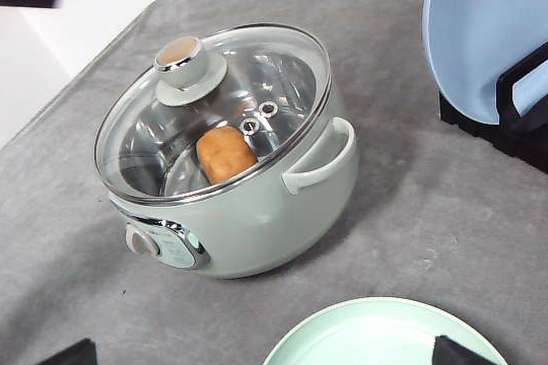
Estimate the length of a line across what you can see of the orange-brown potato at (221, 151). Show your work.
True span ≈ 4.8 cm
Opposite edges: (201, 162), (244, 141)
Span in pixels = √((244 − 201)² + (162 − 141)²) = 48 px
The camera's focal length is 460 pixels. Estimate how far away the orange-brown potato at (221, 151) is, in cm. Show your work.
Depth = focal length × true span / span in pixels = 460 × 4.8 / 48 = 46.0 cm
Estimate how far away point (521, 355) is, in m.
0.343
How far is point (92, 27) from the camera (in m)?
1.270
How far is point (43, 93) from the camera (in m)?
1.498
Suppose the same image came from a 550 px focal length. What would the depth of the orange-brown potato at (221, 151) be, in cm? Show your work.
Depth = focal length × true span / span in pixels = 550 × 4.8 / 48 = 55.0 cm
